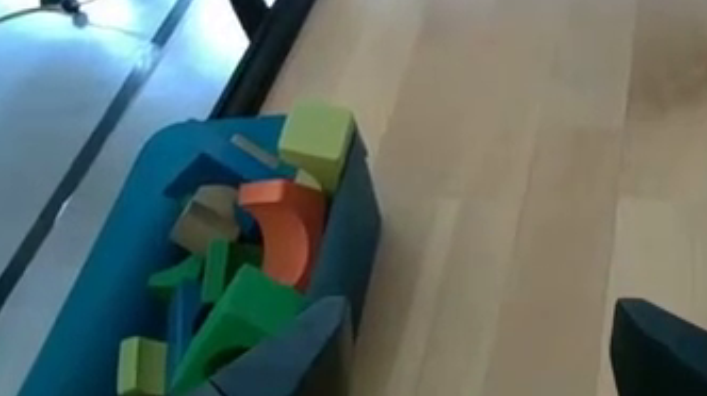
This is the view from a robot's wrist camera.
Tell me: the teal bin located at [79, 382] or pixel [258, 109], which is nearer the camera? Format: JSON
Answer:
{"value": "teal bin located at [79, 382]"}
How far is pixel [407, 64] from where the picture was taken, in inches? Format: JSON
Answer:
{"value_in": 18.2}
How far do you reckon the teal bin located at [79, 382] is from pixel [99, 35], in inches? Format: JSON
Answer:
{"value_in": 95.6}
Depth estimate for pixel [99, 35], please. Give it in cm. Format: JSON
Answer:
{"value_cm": 253.2}
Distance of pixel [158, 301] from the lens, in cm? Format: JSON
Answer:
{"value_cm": 37.0}
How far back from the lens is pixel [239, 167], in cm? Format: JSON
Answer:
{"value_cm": 33.1}
